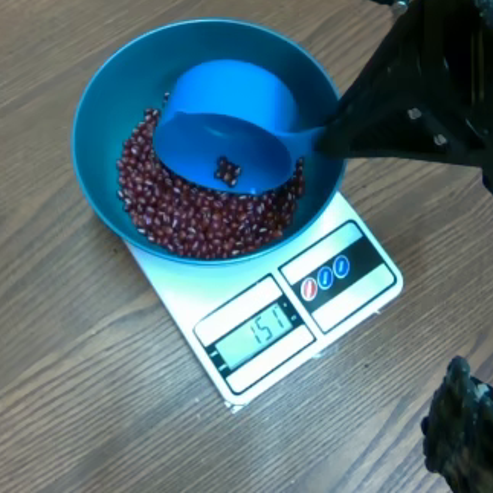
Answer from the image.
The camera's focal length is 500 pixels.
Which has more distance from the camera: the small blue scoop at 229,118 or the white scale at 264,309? white scale
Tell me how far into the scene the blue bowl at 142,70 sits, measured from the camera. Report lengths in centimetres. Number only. 34.1
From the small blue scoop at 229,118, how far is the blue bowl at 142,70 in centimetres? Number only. 10.8
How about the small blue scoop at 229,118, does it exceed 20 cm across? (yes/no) No
